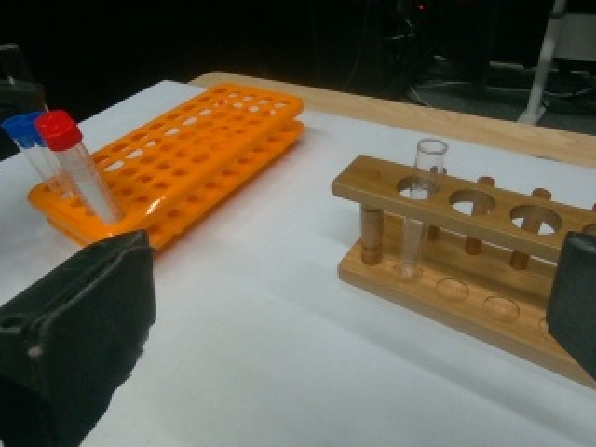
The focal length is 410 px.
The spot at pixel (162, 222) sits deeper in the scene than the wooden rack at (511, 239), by 5.7 in.
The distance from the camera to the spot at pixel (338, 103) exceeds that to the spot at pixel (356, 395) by 12.8 in.
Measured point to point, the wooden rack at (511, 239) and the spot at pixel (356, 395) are 4.6 in apart.
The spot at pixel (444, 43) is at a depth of 75.2 in.
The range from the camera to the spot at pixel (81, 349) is 2.5 in.
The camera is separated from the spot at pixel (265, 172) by 16.0 in.
